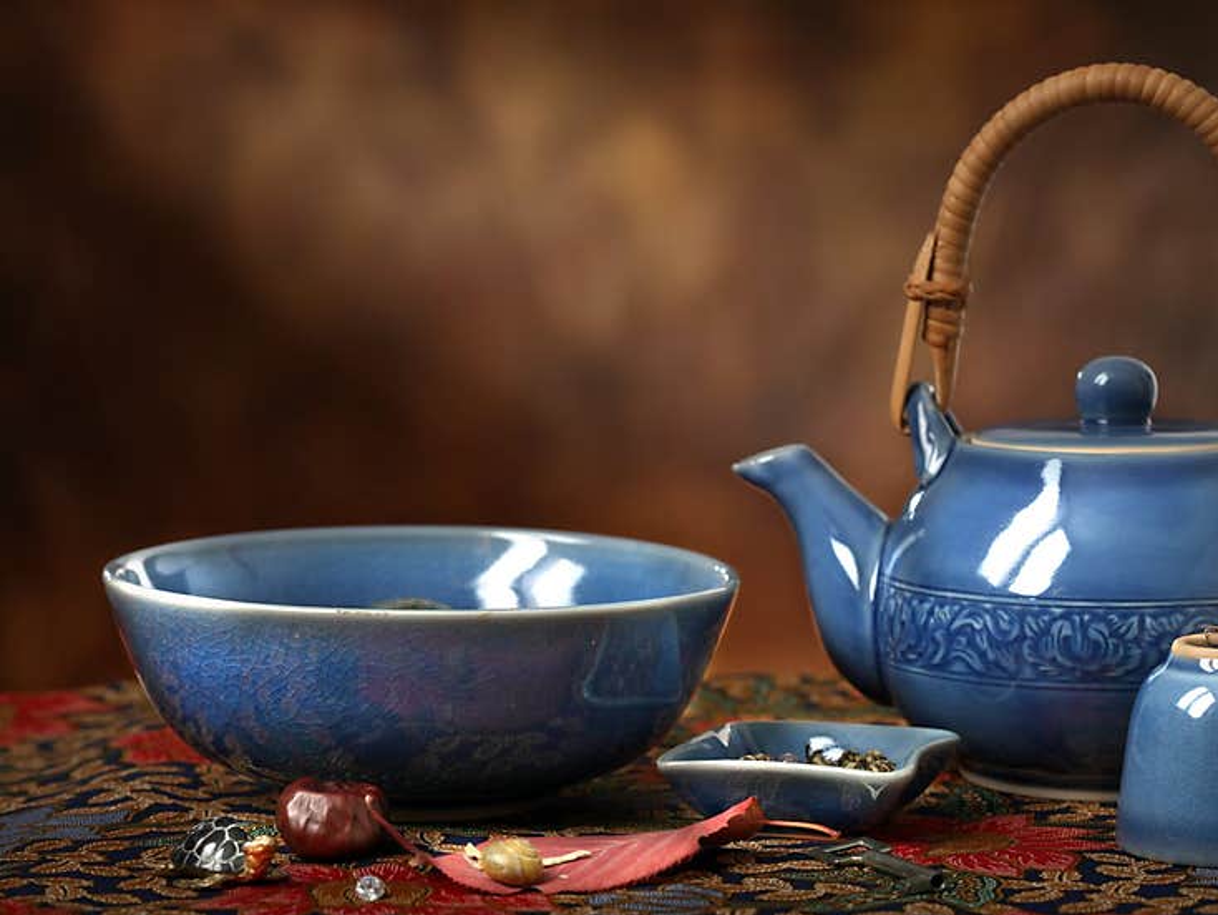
Physically, the blue ceramic bowl near (422, 651) is about 0.174 m in length.
At full length, the small square blue dish measures close to 0.085 m.
The Euclidean distance from the small square blue dish near (800, 779) to the teapot lid near (1114, 419) measures 0.183 m.
